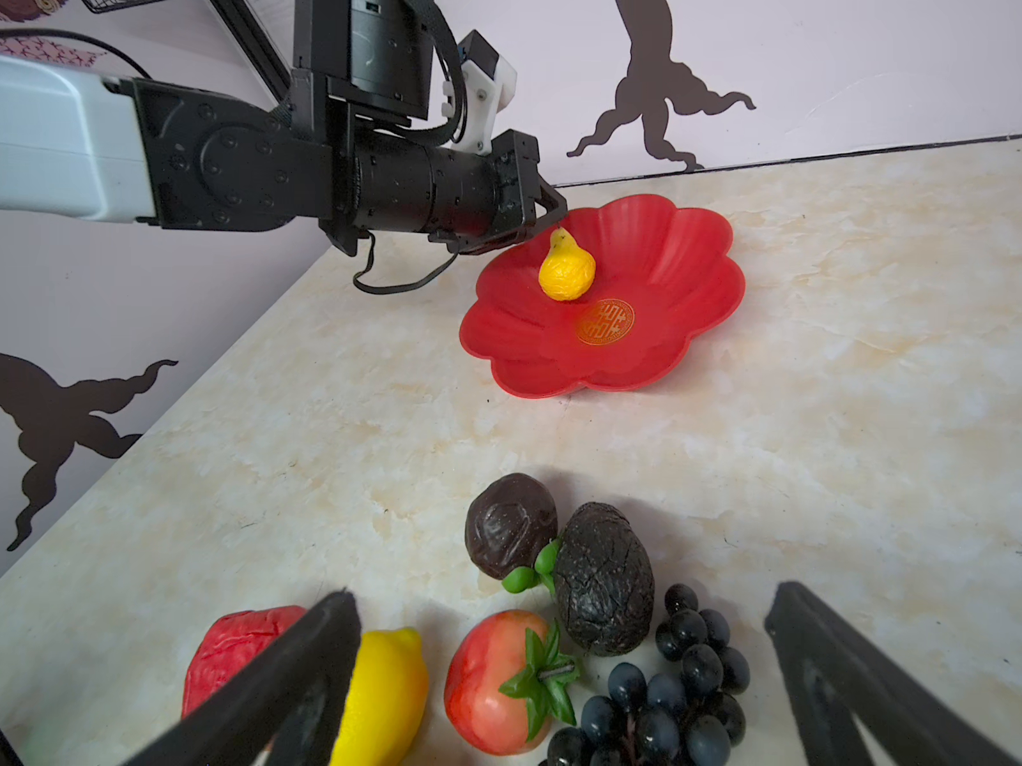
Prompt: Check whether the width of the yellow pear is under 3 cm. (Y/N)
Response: N.

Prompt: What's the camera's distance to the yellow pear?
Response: About 41.7 cm.

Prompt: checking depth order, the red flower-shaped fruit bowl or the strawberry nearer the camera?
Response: The strawberry.

